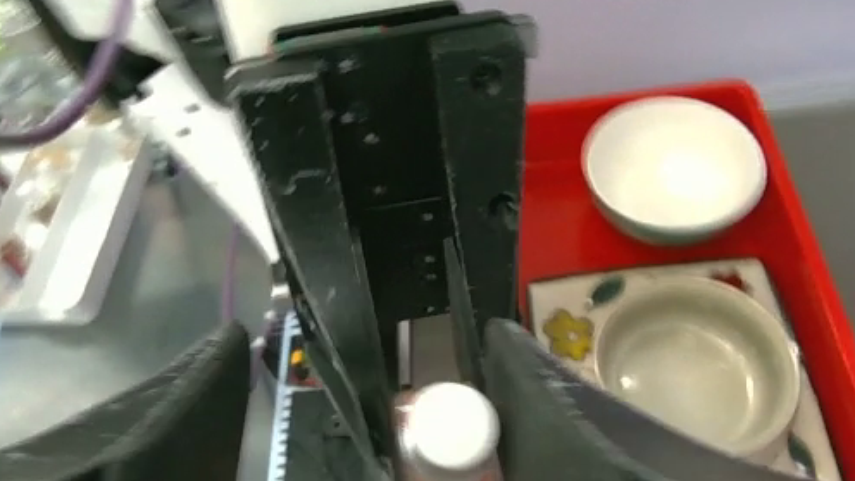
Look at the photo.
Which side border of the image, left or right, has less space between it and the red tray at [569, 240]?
Right.

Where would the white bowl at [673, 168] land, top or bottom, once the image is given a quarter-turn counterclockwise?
Top.

